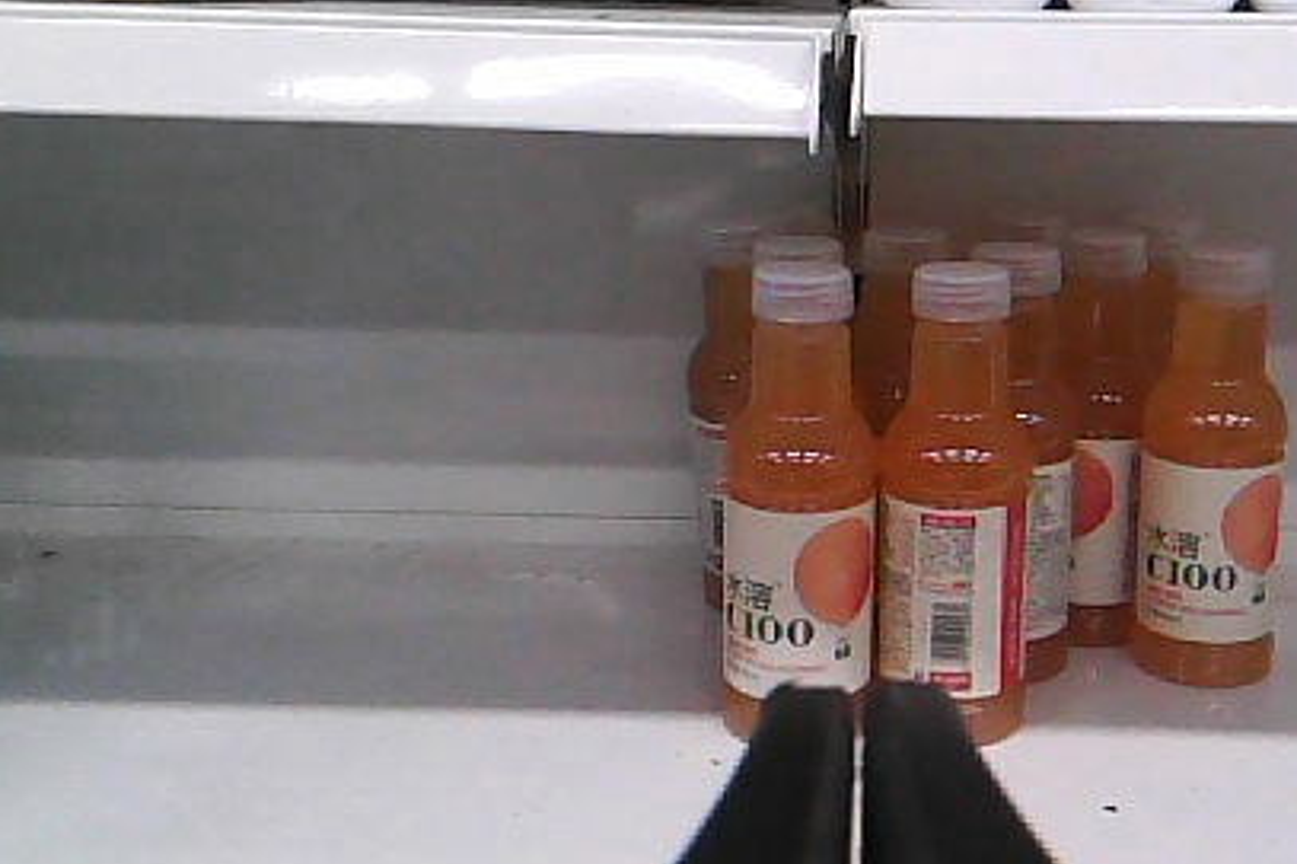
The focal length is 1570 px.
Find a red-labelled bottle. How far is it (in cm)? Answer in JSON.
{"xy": [1212, 479], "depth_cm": 68.5}
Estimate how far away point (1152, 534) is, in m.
0.712
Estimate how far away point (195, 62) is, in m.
0.461
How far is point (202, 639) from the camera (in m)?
0.743
